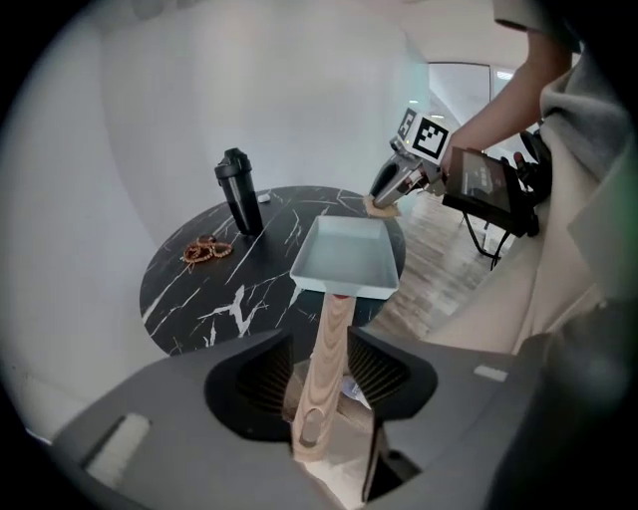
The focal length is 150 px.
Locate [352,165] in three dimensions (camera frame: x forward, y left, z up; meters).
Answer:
(1.294, -0.314, 0.835)

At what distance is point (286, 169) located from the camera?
3.226ft

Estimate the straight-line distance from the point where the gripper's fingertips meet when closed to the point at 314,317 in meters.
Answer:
0.11

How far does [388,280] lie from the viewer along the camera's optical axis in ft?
0.79

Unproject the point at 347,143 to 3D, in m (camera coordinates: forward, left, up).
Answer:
(1.142, -0.247, 0.967)

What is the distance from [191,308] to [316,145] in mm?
1235

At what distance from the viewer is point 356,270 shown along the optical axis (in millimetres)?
279

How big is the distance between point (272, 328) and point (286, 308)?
0.124ft

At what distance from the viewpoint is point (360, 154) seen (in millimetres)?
1279

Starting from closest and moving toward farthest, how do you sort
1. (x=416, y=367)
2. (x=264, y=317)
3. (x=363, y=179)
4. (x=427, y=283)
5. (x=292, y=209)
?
(x=416, y=367) → (x=264, y=317) → (x=292, y=209) → (x=427, y=283) → (x=363, y=179)

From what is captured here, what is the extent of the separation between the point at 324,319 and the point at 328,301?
31 millimetres

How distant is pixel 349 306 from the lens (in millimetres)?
217

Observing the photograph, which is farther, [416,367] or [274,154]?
[274,154]

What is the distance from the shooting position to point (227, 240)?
393 mm

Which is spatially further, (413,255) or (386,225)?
(413,255)

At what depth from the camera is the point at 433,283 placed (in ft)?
3.32

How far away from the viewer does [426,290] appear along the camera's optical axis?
97.5cm

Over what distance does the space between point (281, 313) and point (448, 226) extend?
2275 mm

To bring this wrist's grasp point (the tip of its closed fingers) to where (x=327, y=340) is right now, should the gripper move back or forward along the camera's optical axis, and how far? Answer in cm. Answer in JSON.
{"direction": "forward", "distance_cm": 6.8}

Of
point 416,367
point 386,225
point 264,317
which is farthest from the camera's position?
point 386,225

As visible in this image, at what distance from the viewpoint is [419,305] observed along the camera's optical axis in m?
0.89

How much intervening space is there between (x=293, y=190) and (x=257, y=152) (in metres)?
0.44

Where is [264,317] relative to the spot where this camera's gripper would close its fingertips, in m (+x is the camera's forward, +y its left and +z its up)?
(0.105, 0.092, -0.045)

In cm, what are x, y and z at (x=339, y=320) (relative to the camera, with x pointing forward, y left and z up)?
(19.9, -2.8, -9.3)

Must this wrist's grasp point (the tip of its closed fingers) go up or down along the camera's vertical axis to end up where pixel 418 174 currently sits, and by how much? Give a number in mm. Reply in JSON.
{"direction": "up", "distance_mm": 194}

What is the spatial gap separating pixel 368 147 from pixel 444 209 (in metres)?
1.72

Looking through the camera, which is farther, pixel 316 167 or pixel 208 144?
pixel 316 167
